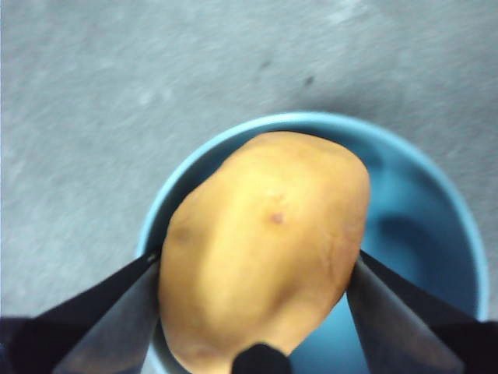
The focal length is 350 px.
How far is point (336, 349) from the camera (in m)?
0.160
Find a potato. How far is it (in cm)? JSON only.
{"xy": [261, 247], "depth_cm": 8.8}
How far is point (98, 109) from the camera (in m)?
0.191
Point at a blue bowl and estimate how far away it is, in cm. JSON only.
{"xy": [422, 233], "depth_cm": 13.9}
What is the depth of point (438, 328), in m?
0.077
